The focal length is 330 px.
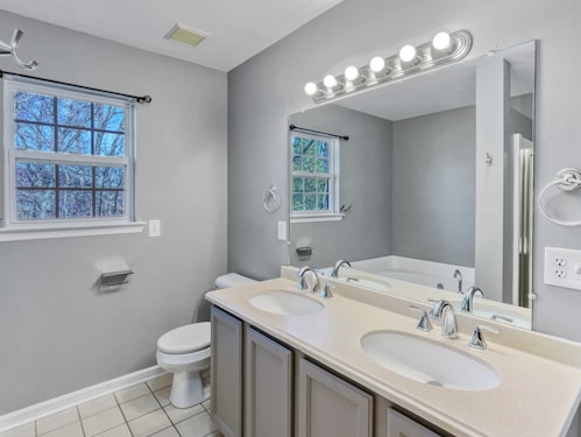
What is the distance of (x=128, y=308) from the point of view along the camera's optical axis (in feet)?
8.07

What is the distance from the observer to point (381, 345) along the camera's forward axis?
1345 millimetres

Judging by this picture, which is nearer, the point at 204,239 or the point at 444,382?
the point at 444,382

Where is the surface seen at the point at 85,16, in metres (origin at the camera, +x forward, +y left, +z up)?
(2.13, 1.24, 1.21)

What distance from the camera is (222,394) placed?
5.74 ft

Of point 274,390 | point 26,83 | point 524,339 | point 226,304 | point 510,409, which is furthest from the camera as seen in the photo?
point 26,83

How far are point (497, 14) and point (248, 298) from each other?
167 centimetres

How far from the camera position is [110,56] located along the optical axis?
2.40 meters

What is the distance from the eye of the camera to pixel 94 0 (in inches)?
77.7

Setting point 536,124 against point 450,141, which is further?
point 450,141

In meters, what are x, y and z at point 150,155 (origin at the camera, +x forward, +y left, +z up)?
(2.54, 1.04, 0.46)

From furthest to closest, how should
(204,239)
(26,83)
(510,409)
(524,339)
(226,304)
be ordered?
(204,239) > (26,83) > (226,304) > (524,339) > (510,409)

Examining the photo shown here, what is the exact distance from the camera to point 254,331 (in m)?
1.50

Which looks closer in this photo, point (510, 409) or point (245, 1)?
point (510, 409)

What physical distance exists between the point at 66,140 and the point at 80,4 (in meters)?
0.81

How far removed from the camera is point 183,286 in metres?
2.71

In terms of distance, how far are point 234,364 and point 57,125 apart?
1945mm

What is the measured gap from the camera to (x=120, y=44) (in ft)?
8.02

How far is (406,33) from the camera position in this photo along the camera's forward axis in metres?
1.62

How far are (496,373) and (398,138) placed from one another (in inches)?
44.5

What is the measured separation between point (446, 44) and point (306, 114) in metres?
0.94

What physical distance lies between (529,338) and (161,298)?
2396 millimetres

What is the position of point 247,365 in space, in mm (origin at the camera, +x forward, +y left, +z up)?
(1543, 206, -712)
